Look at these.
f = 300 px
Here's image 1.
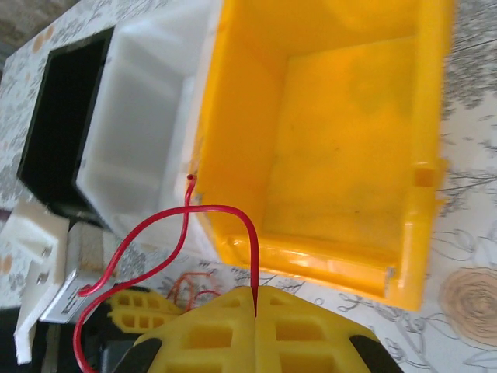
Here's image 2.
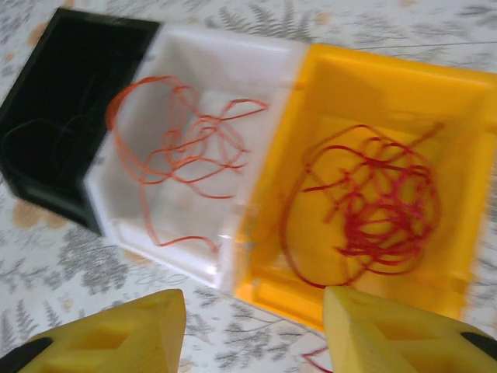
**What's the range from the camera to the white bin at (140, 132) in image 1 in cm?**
approx. 27.4 centimeters

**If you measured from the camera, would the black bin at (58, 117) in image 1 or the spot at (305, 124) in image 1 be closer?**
the spot at (305, 124) in image 1

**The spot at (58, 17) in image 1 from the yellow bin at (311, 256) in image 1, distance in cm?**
approx. 68.6 centimeters

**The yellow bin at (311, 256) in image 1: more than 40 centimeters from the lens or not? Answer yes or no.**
no

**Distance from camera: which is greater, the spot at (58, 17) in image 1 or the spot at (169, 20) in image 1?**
the spot at (58, 17) in image 1

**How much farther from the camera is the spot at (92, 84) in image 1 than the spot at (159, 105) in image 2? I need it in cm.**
10.8 centimeters

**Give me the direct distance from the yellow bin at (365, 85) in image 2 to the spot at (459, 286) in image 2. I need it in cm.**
approx. 13.3 centimeters

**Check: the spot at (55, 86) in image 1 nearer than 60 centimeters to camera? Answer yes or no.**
yes

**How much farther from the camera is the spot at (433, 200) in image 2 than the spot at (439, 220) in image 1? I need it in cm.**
3.9 centimeters

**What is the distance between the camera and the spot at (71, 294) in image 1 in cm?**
approx. 15.6 centimeters

